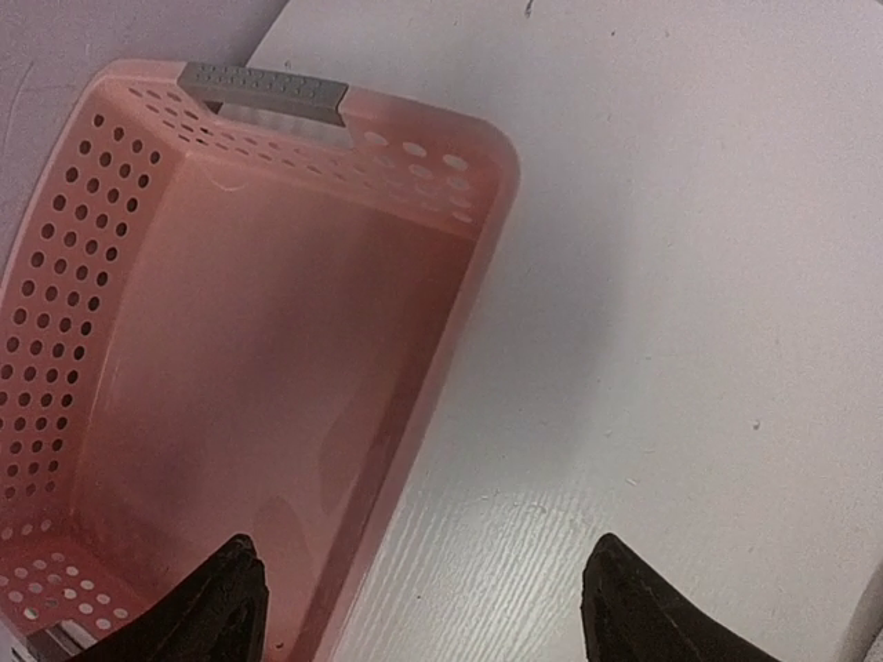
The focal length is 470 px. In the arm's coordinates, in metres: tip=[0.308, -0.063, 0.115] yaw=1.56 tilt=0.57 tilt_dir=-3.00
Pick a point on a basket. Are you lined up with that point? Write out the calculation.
Basket: at (237, 297)
Going straight down, the gripper lands at: (452, 470)
Gap right in the image ≈ -0.110 m
Gap up in the image ≈ 0.082 m
Image right, in the arm's axes = (cos(yaw), sin(yaw)) = (cos(1.56), sin(1.56)) = (0.011, 1.000)
Image up, in the arm's axes = (-sin(yaw), cos(yaw)) = (-1.000, 0.011)
Move = gap right × image right + gap up × image up = -0.110 × (0.011, 1.000) + 0.082 × (-1.000, 0.011) = (-0.083, -0.109) m
New position = tip + move = (0.308, -0.063) + (-0.083, -0.109) = (0.225, -0.172) m
Length of the move = √((-0.083)² + (-0.109)²) = 0.137 m
Lined up (within 0.02 m)? 0.137 ≥ 0.02, so no
